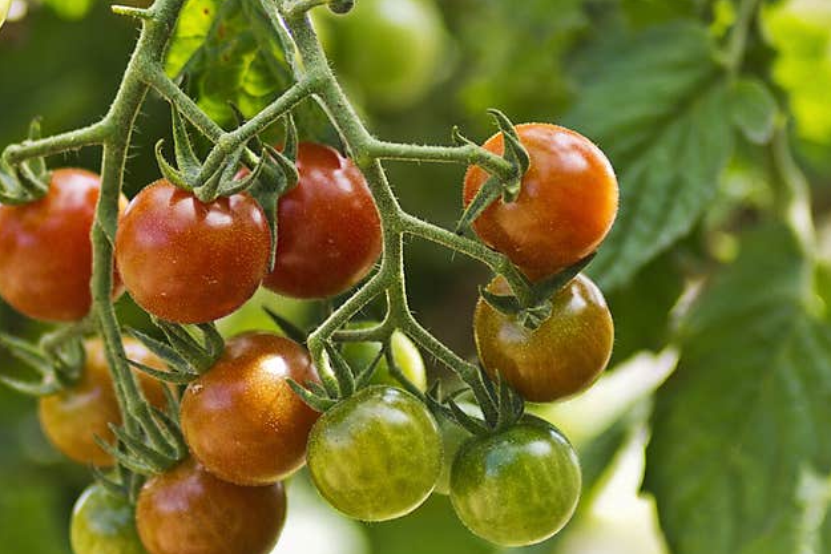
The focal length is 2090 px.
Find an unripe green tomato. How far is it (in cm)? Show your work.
Location: (516, 484)
Edges: (458, 513), (575, 453)
Apparent span = sqrt((575 - 458)^2 + (513 - 453)^2) = 131 px
Physical span ≈ 2.3 cm
Distance from the camera = focal length * physical span / apparent span = 2090 * 2.3 / 131 = 36.7 cm
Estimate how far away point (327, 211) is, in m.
0.38
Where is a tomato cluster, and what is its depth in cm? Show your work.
Location: (275, 373)
Edges: (41, 400), (610, 336)
Apparent span = sqrt((610 - 41)^2 + (400 - 336)^2) = 573 px
Physical span ≈ 10.3 cm
Distance from the camera = focal length * physical span / apparent span = 2090 * 10.3 / 573 = 37.6 cm
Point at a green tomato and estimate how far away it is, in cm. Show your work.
Location: (375, 453)
Edges: (329, 502), (423, 404)
Apparent span = sqrt((423 - 329)^2 + (502 - 404)^2) = 136 px
Physical span ≈ 2.4 cm
Distance from the camera = focal length * physical span / apparent span = 2090 * 2.4 / 136 = 36.9 cm
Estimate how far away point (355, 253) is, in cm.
38.1
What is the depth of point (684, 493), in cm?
46.6
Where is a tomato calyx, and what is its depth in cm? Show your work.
Location: (492, 181)
Edges: (460, 234), (513, 124)
Apparent span = sqrt((513 - 460)^2 + (234 - 124)^2) = 122 px
Physical span ≈ 2.1 cm
Distance from the camera = focal length * physical span / apparent span = 2090 * 2.1 / 122 = 36.0 cm
